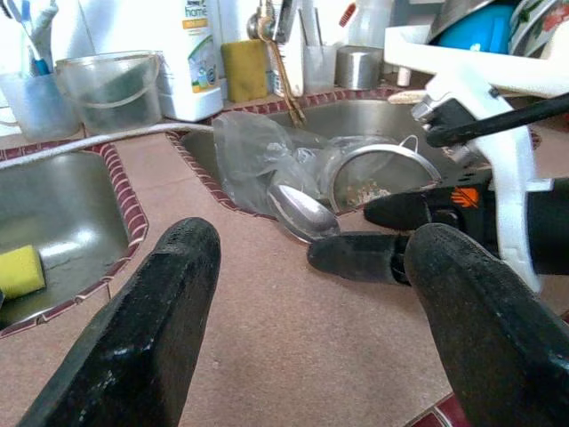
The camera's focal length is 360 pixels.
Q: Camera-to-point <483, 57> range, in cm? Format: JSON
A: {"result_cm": 49.8}
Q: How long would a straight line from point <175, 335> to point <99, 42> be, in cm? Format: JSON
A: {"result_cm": 55.9}
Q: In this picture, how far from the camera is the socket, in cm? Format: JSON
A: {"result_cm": null}
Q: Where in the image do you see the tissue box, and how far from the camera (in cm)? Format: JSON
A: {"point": null, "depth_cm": null}
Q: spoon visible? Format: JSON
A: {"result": true}
